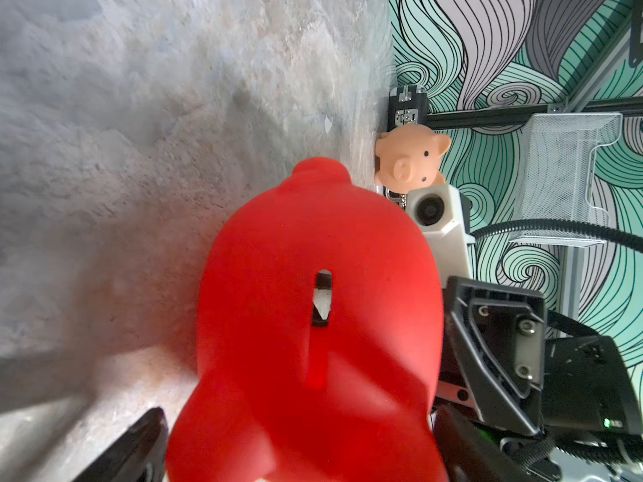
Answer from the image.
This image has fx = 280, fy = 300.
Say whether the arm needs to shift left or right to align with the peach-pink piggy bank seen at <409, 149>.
For the peach-pink piggy bank seen at <409, 149>, it's right.
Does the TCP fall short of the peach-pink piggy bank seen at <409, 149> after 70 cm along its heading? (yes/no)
No
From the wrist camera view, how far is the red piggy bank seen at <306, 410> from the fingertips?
About 0.022 m straight-line.
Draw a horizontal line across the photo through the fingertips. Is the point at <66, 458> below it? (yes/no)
Yes.
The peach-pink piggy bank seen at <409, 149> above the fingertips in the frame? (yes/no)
Yes.
